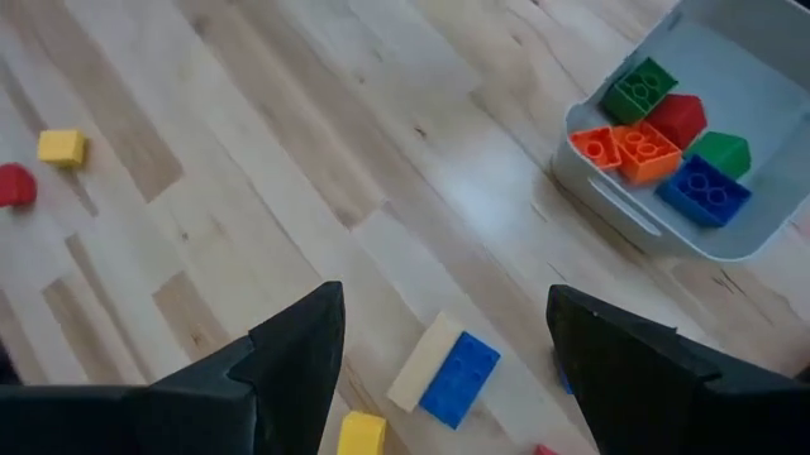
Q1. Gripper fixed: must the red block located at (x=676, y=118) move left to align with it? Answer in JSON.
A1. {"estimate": true}

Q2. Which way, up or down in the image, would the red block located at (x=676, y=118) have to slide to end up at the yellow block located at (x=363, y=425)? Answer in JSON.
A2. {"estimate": "down"}

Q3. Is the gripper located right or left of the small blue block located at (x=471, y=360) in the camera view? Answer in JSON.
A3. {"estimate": "left"}

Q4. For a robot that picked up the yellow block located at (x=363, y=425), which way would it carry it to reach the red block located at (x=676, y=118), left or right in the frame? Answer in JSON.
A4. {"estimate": "right"}

